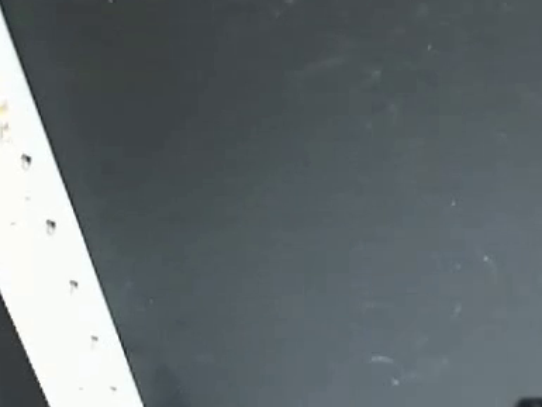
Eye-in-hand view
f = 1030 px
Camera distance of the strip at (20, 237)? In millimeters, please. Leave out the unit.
543
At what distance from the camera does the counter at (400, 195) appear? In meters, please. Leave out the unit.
0.622
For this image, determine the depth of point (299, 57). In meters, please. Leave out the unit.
0.564
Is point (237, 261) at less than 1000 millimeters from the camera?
yes
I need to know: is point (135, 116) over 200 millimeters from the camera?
yes
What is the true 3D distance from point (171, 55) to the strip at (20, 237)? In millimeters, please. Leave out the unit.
123
